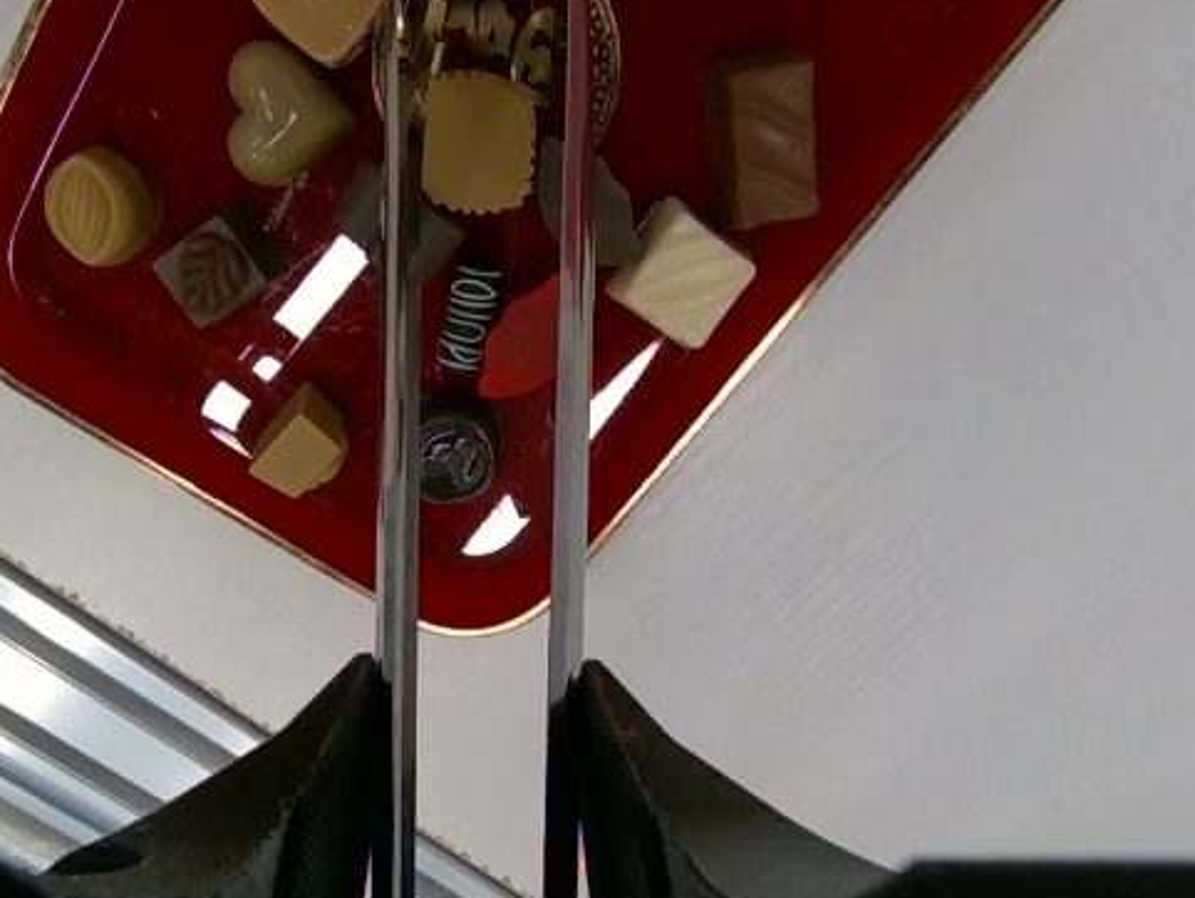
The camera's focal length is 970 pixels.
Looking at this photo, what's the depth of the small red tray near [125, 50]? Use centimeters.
About 20.8 centimeters from the camera.
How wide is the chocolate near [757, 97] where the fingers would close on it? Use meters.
It measures about 0.022 meters.
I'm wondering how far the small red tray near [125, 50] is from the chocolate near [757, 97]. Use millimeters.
Somewhere around 136 millimeters.
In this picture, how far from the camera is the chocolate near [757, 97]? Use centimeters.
About 20.4 centimeters from the camera.
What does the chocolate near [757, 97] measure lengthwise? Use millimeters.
Probably 33 millimeters.
